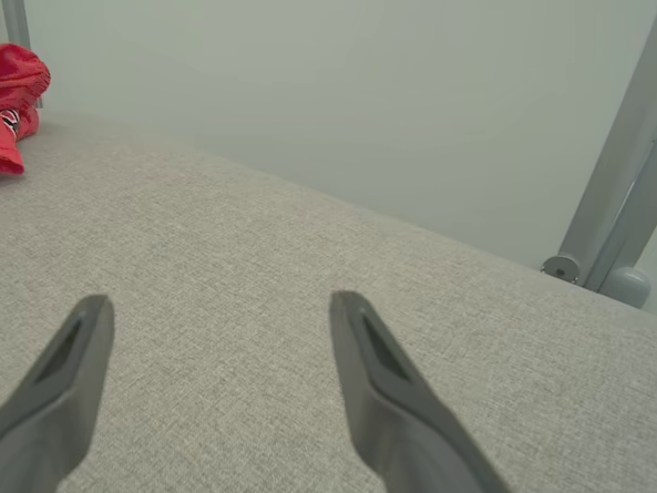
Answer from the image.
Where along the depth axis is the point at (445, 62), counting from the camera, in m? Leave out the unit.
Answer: 0.575
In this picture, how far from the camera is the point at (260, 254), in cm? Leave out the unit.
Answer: 29.5
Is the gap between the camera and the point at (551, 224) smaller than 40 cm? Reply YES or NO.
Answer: NO
